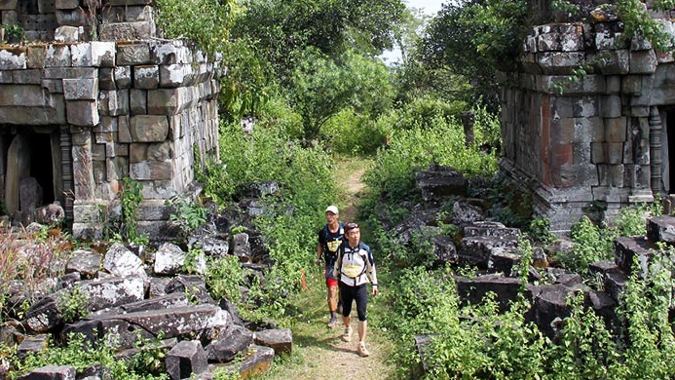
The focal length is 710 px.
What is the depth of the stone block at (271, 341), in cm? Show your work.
Edge pixels: (254, 340), (293, 340)
True span: about 36.6 cm
Apparent span = 293 - 254 = 39 px
Distance = focal length * true span / apparent span = 710 * 36.6 / 39 = 666.3 cm
